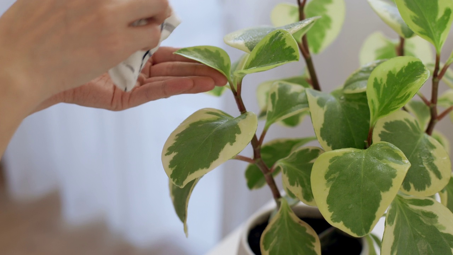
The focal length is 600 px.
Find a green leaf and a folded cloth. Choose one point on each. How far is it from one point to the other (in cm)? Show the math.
Green leaf: pixel (357, 185), depth ≈ 43.7 cm
Folded cloth: pixel (140, 57), depth ≈ 50.1 cm
Difference in the image plane ≈ 19.5 cm
Depth difference = 50.1 - 43.7 = 6.4 cm
Distance = √(difference in the image plane² + depth difference²) = √(19.5² + 6.4²) = 20.5 cm
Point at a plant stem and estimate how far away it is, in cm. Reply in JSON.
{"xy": [257, 151], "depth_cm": 53.5}
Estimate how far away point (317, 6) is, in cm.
64.4
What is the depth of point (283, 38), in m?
0.47
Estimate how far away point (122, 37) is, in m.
0.47
